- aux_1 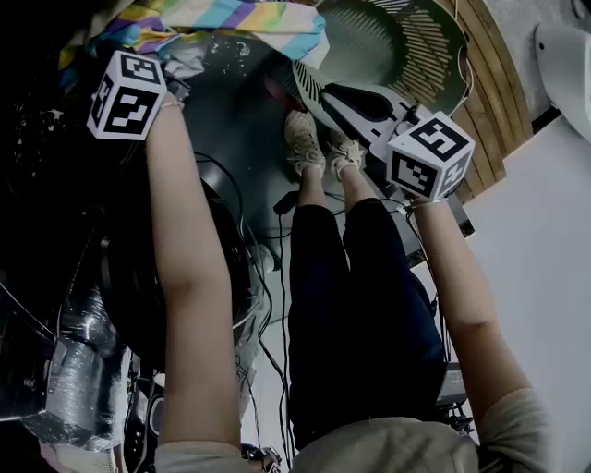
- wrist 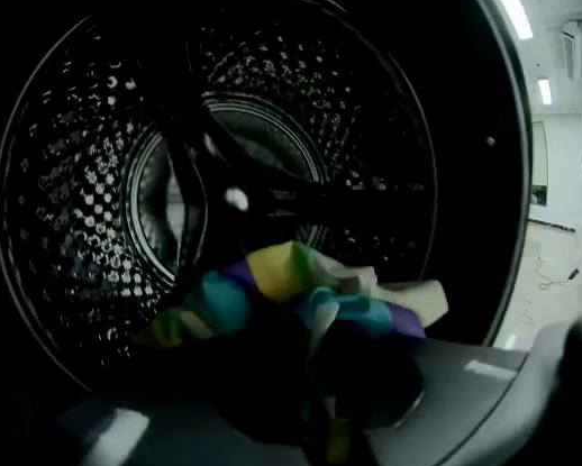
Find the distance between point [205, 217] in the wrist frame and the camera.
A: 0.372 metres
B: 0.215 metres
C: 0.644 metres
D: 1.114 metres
A
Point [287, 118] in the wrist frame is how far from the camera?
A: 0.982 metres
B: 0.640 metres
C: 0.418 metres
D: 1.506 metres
C
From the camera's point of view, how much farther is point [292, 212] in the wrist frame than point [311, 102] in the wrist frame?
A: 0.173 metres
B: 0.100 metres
A
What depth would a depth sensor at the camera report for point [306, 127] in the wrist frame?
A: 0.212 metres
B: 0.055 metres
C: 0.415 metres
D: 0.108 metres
C
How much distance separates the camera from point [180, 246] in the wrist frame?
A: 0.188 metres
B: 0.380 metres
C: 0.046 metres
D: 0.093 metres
B
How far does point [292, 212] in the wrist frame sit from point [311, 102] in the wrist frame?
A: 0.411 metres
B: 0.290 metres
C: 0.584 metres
B
